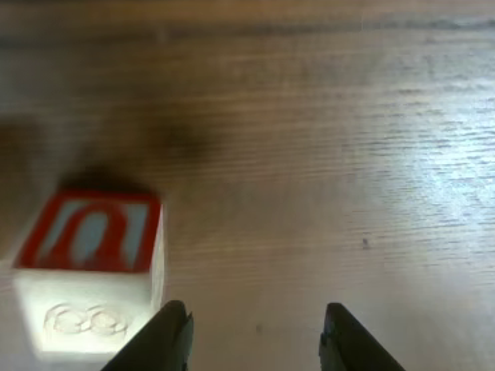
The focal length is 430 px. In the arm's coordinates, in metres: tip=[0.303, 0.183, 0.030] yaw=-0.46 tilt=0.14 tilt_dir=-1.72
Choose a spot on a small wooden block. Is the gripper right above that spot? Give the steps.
Small wooden block: at (88, 274)
Where the gripper would land: (246, 209)
Offset right in the picture ≈ -0.036 m
Offset up in the picture ≈ 0.008 m (measured parallel to the ground, though from here the point appears below the landing spot)
Picture right, in the arm's axes = (cos(yaw), sin(yaw)) = (cos(-0.46), sin(-0.46)) = (0.896, -0.444)
Picture up, in the arm's axes = (-sin(yaw), cos(yaw)) = (0.444, 0.896)
Move = offset right · picture right + offset up · picture up = -0.036 · (0.896, -0.444) + 0.008 · (0.444, 0.896) = (-0.029, 0.023) m
Target = tip + move = (0.303, 0.183) + (-0.029, 0.023) = (0.274, 0.206) m
Distance to move = √((-0.029)² + 0.023²) = 0.037 m
Lined up (within 0.02 m)? 0.037 ≥ 0.02, so no
